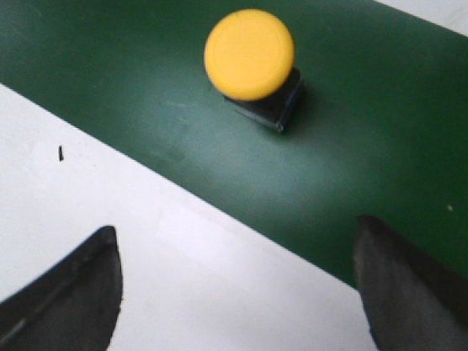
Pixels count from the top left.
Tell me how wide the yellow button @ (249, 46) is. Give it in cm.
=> 3.4cm
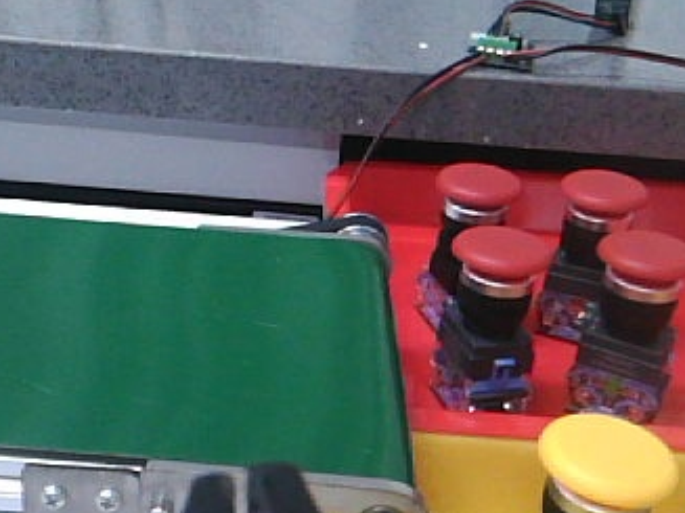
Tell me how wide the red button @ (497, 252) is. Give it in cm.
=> 3.7cm
